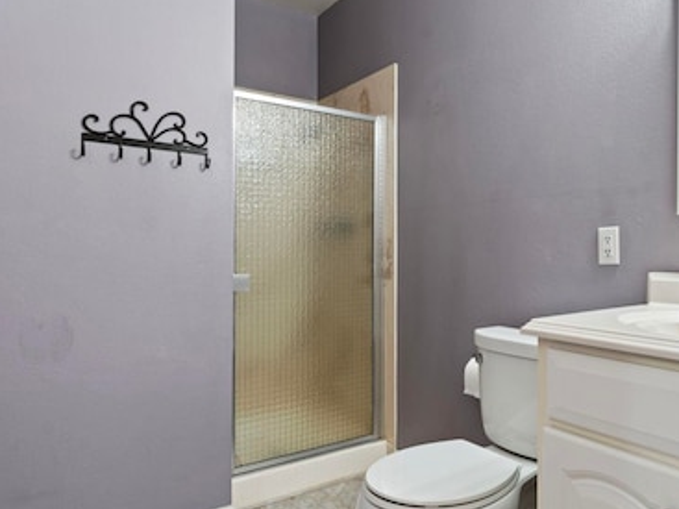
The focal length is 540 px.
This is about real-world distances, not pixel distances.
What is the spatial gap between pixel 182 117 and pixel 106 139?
241 millimetres

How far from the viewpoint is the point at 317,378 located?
2.38 m

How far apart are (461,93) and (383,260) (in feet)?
2.74

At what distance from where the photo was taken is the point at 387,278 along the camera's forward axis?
2506 mm

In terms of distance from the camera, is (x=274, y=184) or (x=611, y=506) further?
(x=274, y=184)

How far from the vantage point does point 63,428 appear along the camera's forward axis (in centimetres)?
177

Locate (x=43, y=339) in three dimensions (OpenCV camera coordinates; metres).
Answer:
(-0.83, 0.25, 1.75)

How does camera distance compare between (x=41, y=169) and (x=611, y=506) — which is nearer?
(x=611, y=506)

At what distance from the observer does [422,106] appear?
2279 mm

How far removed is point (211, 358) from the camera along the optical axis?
6.47 ft

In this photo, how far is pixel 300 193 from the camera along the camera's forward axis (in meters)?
2.33

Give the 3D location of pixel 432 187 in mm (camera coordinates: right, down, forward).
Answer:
(393, -277, 2233)

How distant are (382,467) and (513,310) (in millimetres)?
764

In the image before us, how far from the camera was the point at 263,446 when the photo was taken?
7.39 feet

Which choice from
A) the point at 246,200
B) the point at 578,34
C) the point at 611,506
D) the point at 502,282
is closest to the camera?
the point at 611,506

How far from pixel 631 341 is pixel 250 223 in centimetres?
162

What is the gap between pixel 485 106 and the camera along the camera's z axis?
1.93 metres

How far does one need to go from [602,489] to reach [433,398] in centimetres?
131

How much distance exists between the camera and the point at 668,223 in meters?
1.31

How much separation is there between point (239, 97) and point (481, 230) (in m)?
1.05

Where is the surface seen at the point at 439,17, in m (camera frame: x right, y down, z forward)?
(0.41, -0.95, 2.17)

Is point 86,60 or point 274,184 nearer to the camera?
point 86,60

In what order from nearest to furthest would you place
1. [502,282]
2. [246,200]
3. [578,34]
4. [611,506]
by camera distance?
[611,506] < [578,34] < [502,282] < [246,200]
